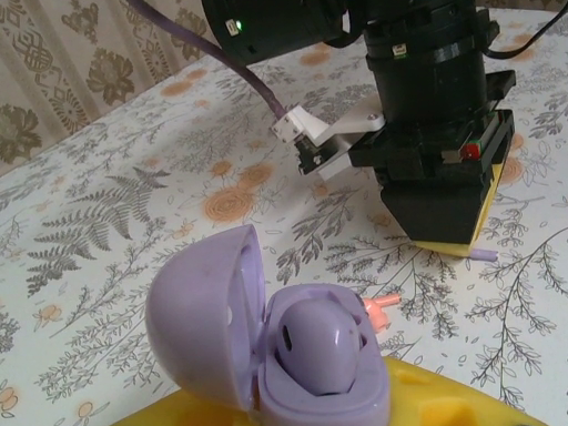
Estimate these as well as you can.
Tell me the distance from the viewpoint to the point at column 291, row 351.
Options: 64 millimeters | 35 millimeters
64 millimeters
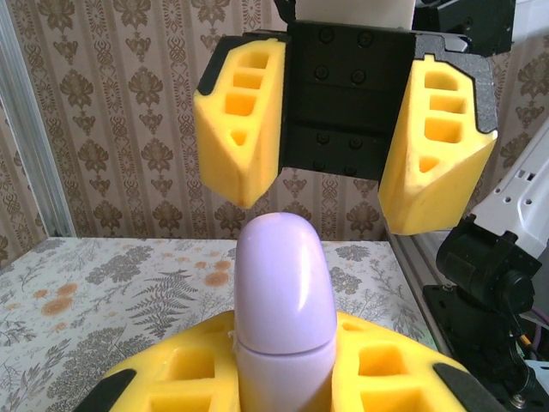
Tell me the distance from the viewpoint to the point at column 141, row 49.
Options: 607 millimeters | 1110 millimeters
607 millimeters
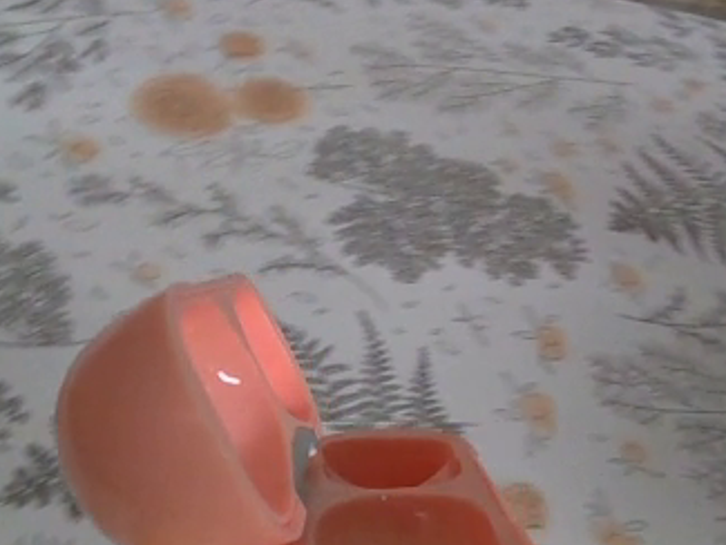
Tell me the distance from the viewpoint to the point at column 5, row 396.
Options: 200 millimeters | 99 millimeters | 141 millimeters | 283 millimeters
283 millimeters
